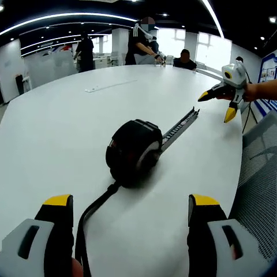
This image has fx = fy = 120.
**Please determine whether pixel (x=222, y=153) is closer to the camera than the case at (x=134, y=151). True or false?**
false

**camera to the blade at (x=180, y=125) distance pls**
29.8 cm, roughly.

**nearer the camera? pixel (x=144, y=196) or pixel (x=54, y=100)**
Pretty sure it's pixel (x=144, y=196).

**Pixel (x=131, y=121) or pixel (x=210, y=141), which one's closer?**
It's pixel (x=131, y=121).

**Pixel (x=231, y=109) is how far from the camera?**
Pixel (x=231, y=109) sits about 27.0 cm away.

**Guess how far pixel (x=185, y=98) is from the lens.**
Maybe 48.7 cm.

